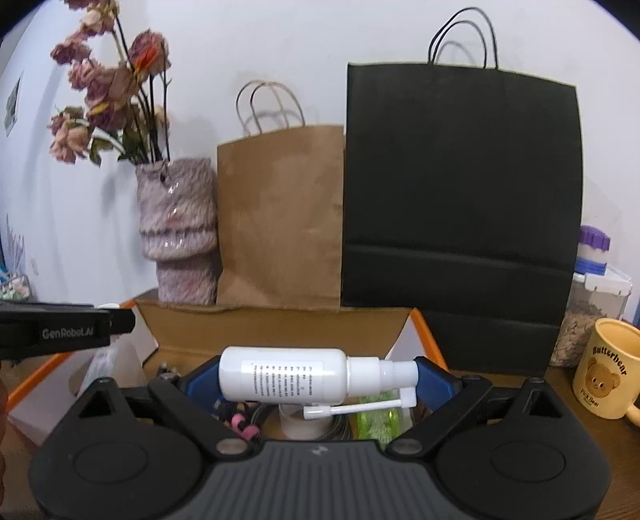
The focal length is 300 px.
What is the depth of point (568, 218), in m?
0.211
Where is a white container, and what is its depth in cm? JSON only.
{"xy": [265, 374], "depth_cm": 11.6}
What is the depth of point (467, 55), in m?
0.271
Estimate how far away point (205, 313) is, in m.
0.313
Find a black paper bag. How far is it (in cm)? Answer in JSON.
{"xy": [463, 163], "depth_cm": 24.2}
